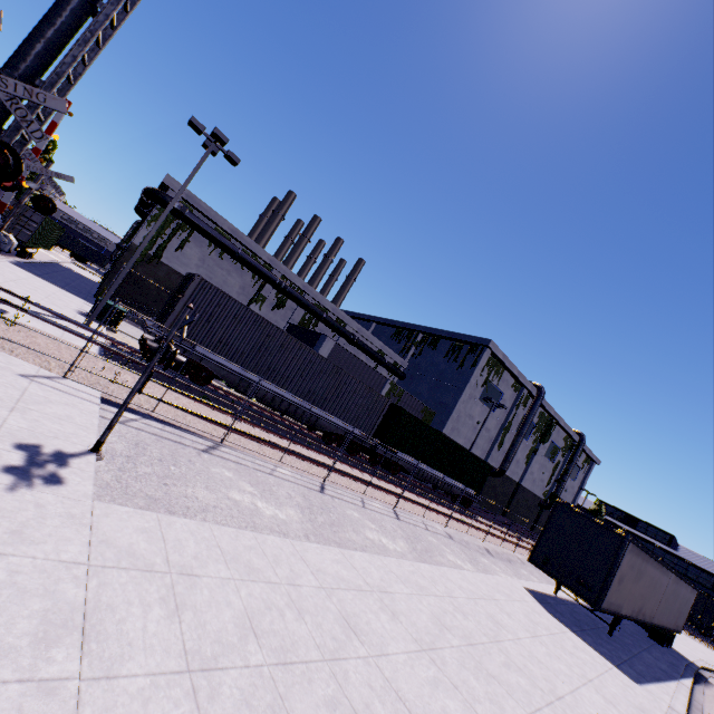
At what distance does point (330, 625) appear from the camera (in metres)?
4.93

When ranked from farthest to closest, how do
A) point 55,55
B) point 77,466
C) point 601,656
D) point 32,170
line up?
1. point 32,170
2. point 601,656
3. point 55,55
4. point 77,466

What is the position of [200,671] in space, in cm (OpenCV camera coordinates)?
(-142, 285, 324)

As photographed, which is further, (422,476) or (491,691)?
(422,476)

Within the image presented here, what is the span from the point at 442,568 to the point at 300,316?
1123 inches

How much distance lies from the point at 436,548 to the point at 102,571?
1220cm

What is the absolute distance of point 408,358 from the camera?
148 ft

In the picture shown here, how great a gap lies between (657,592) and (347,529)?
16.2 m

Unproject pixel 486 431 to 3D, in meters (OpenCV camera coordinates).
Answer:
(15.12, 8.63, 41.53)

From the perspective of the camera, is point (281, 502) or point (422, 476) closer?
point (281, 502)

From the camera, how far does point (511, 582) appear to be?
44.2 feet

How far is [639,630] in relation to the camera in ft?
64.7

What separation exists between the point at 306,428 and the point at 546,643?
47.6ft

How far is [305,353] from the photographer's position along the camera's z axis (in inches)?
683

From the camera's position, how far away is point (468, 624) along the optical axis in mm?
7570

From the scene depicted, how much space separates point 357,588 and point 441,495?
2445cm

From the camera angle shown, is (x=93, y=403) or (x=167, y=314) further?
(x=167, y=314)

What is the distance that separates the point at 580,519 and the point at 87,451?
16.1 meters

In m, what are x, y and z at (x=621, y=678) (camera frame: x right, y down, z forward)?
(7.32, 8.90, 9.87)

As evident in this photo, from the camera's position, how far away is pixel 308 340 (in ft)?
101

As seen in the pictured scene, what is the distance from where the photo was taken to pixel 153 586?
12.7ft

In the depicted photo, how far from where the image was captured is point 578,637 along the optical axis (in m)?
11.4

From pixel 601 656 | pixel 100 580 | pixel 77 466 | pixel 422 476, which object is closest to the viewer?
pixel 100 580
